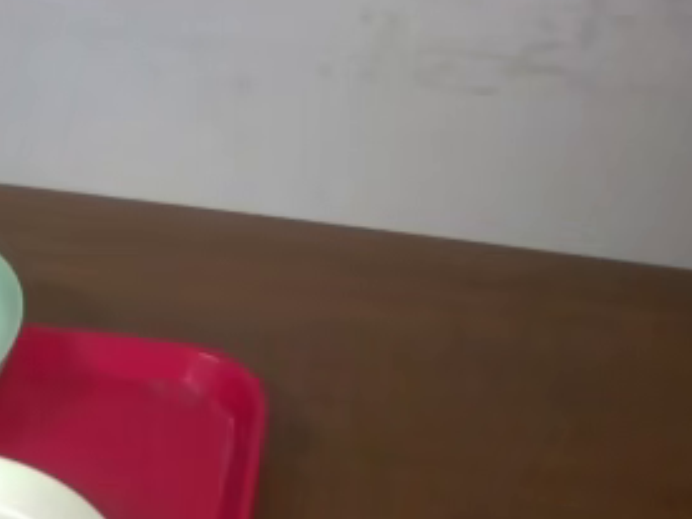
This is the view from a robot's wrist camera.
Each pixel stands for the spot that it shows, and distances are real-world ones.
The distance from the point at (617, 61) to the point at (615, 243) is 136 mm.
The point at (26, 190) has a depth from the camera of 614 mm.
From the viewpoint of this photo, the point at (247, 381) is 394 mm away.
The segment joining the point at (688, 353) and the point at (26, 190) has a length of 479 mm.
The distance between the lens and the point at (688, 353) is 525 mm.
